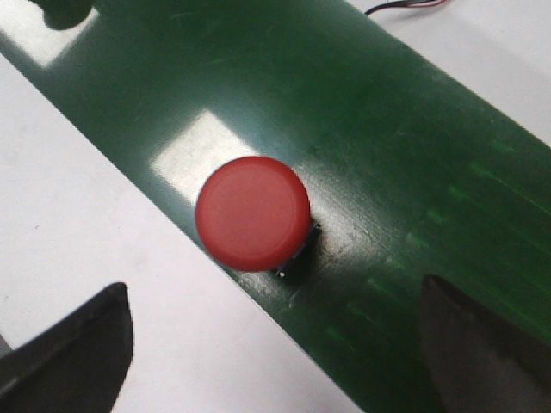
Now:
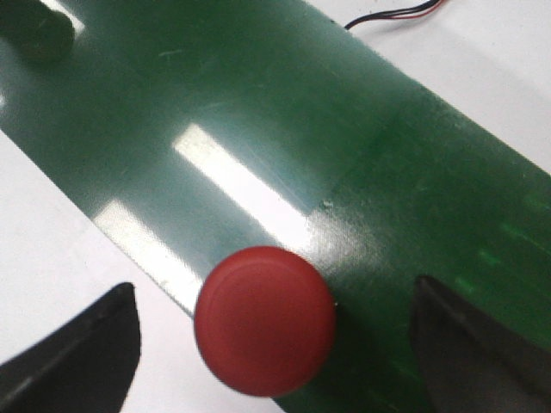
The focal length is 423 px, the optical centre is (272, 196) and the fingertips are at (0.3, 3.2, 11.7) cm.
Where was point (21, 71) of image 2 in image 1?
[49, 31]
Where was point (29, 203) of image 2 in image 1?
[64, 170]
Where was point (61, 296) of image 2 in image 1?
[96, 261]
